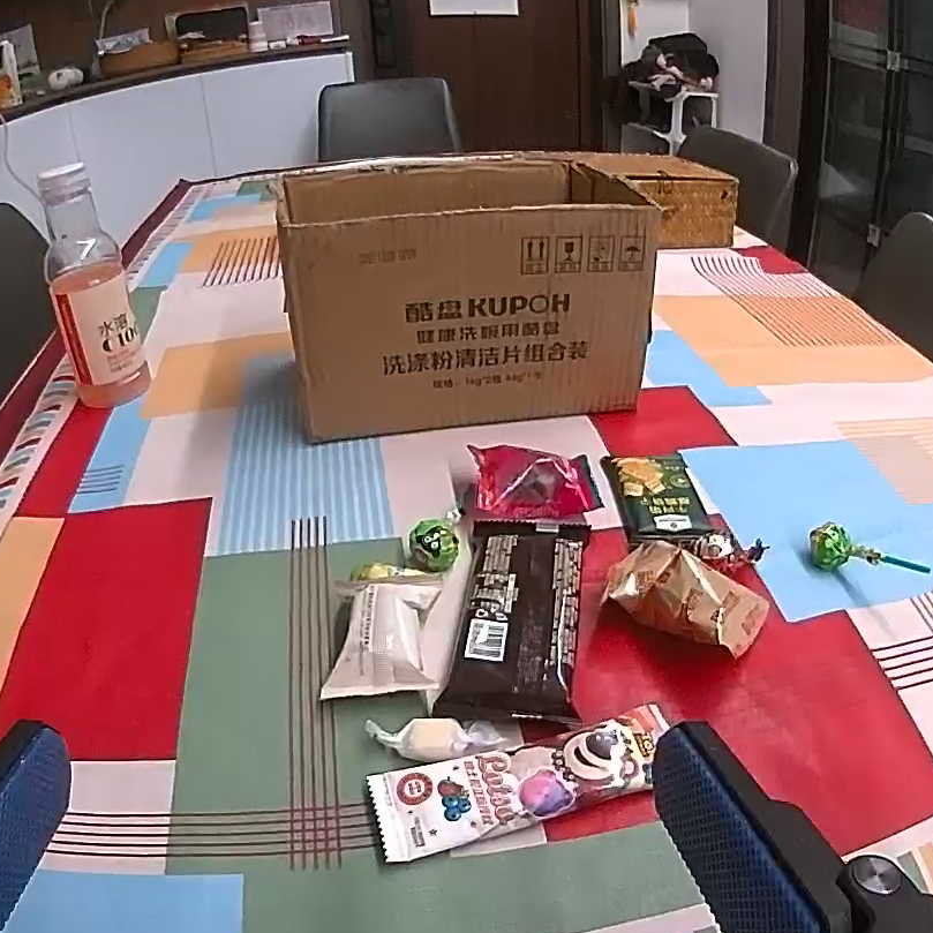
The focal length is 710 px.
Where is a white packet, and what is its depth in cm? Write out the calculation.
Location: (378, 659)
Edges: (377, 694), (385, 580)
Apparent size = sqrt((385 - 377)^2 + (694 - 580)^2) = 114 px
True size ≈ 5.1 cm
Distance from the camera = focal length * true size / apparent size = 710 * 5.1 / 114 = 31.8 cm
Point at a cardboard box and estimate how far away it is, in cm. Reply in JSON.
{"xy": [449, 290], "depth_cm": 39.7}
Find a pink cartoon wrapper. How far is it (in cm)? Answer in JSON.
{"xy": [442, 805], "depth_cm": 25.1}
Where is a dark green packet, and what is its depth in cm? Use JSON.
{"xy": [660, 503], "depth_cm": 37.2}
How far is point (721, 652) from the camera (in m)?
0.302
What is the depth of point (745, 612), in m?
0.289
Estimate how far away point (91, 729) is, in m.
0.299
